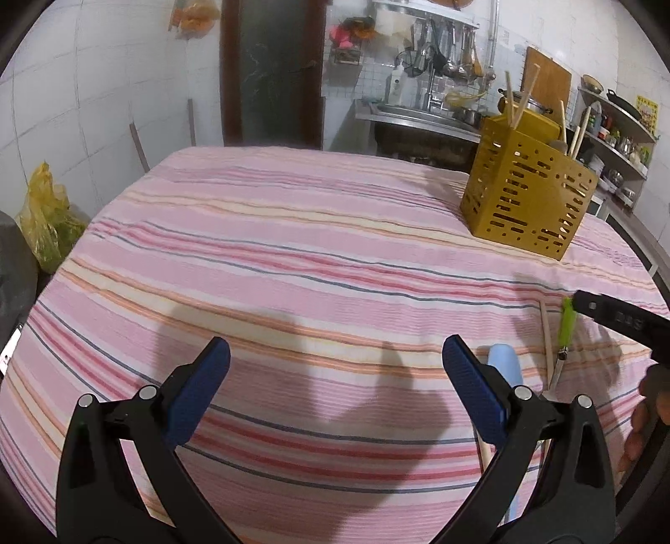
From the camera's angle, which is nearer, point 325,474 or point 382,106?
point 325,474

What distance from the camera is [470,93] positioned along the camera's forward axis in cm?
108.2

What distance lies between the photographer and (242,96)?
4.116 feet

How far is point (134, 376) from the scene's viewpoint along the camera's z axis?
0.375 ft

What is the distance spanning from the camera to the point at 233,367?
0.13 meters

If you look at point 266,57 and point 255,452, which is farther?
point 266,57

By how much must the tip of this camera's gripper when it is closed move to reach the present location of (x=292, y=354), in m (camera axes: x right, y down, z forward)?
(-0.025, 0.017, 0.014)

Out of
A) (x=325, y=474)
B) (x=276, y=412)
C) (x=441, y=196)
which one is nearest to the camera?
(x=325, y=474)

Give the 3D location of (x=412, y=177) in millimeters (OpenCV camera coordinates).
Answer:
(113, -130, 351)

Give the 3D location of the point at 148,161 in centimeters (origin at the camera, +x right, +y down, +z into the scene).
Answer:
(-98.7, -55.6, 102.4)

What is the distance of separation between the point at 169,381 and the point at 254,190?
0.25 meters

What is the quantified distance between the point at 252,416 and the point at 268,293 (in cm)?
8.6

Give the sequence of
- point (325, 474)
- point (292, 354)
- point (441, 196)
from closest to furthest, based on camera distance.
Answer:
1. point (325, 474)
2. point (292, 354)
3. point (441, 196)

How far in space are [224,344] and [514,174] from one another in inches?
11.20

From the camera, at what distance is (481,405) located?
69 mm

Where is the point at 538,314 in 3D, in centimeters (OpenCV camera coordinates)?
(18.2, 4.2, 17.6)

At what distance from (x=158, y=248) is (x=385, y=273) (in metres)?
0.20

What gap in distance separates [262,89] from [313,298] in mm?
1560

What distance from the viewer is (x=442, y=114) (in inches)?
45.87

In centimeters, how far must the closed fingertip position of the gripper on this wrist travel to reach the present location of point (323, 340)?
2.7

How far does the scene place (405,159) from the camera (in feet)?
3.35

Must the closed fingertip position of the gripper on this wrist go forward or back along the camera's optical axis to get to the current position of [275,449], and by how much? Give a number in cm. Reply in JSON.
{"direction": "back", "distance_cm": 2.8}

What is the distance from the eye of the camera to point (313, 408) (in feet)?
0.40

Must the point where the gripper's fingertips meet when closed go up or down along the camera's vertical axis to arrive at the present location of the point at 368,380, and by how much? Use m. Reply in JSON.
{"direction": "down", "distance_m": 0.030}

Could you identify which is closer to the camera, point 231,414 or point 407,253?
point 231,414

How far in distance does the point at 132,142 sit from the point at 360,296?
135.9cm

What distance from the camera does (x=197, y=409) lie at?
0.07 metres
